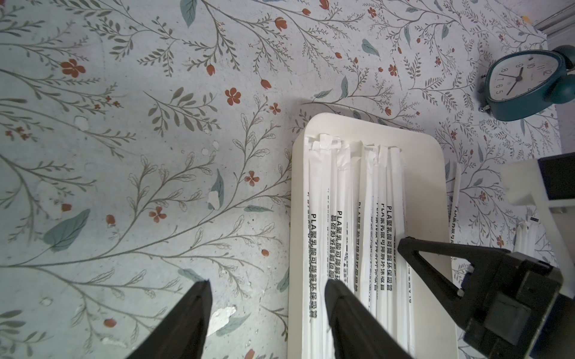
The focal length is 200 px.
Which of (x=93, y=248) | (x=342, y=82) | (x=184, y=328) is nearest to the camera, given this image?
(x=184, y=328)

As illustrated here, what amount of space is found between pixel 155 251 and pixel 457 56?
1.662 feet

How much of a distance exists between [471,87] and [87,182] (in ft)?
1.763

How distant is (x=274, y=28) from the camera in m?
0.225

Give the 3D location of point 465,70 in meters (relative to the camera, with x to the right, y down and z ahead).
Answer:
(0.325, -0.172, 0.344)

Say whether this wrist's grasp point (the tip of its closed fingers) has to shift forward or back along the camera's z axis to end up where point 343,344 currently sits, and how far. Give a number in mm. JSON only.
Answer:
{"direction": "back", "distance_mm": 17}

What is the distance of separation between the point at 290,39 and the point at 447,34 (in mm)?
302

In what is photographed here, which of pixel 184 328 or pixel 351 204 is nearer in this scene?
pixel 184 328

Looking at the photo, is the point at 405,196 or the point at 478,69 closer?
the point at 405,196

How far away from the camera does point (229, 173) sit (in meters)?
0.190

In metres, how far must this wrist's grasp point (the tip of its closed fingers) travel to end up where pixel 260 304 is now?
0.110

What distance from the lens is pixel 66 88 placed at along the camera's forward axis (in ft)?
0.508

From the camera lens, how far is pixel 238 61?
20.6 cm

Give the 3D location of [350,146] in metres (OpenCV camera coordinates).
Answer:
(0.084, -0.033, 0.226)

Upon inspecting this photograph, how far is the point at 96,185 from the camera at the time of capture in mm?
155

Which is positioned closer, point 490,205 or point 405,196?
point 405,196

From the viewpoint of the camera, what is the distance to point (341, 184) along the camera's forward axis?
22.0 cm

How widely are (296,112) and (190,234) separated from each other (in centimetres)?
15.7

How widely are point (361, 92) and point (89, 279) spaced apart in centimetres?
32.1

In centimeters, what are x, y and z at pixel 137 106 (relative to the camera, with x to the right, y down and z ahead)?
(-11.7, -5.6, 17.0)

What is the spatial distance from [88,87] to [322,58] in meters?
0.232

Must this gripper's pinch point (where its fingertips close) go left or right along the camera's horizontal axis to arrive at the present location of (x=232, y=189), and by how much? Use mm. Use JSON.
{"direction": "left", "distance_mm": 42}

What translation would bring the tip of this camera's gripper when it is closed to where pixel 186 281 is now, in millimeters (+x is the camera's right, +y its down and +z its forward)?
(-75, 31, 73)

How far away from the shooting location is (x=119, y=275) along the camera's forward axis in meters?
0.154

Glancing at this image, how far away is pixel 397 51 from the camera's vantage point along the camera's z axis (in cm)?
29.0

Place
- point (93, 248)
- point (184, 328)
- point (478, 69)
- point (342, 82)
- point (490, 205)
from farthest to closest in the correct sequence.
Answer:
point (478, 69), point (490, 205), point (342, 82), point (93, 248), point (184, 328)

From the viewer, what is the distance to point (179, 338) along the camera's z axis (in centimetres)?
6.4
